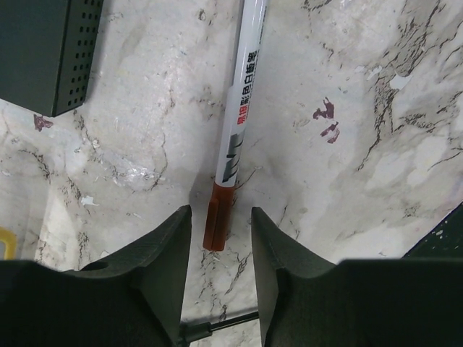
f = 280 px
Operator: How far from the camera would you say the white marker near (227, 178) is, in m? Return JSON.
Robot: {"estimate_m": 0.139}
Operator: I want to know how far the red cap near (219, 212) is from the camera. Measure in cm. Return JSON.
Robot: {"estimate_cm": 14.7}
